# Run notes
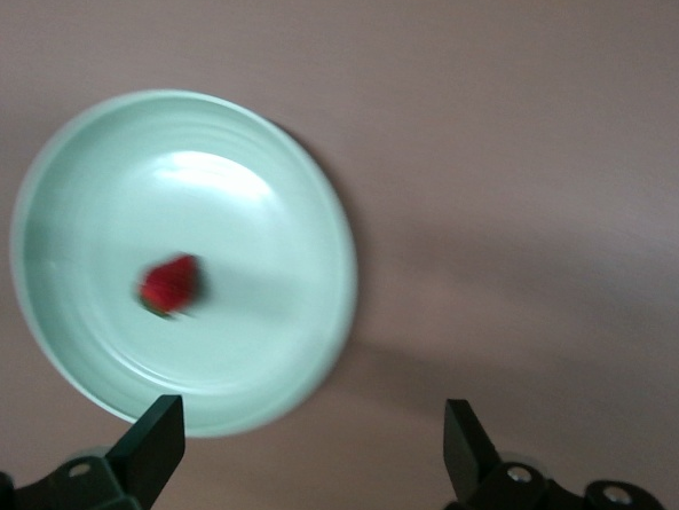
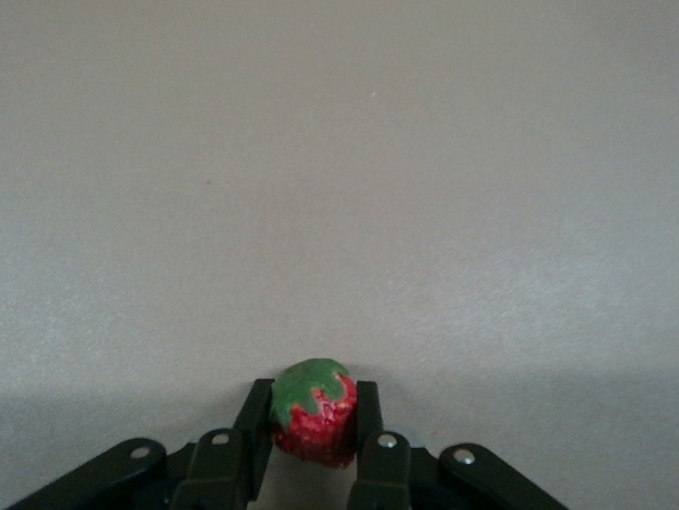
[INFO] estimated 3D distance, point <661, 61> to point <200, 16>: 22.2 centimetres
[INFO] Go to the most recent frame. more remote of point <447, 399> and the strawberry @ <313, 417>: point <447, 399>
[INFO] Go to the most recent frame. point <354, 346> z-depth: 17.0 centimetres
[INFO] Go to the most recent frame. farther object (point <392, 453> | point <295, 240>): point <295, 240>
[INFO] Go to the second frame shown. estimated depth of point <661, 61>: 21.5 centimetres
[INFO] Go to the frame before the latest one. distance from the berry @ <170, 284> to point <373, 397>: 14.0 centimetres
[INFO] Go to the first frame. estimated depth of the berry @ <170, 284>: 24.8 centimetres
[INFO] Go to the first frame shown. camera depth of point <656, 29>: 23.0 centimetres
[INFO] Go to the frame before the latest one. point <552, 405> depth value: 26.6 centimetres
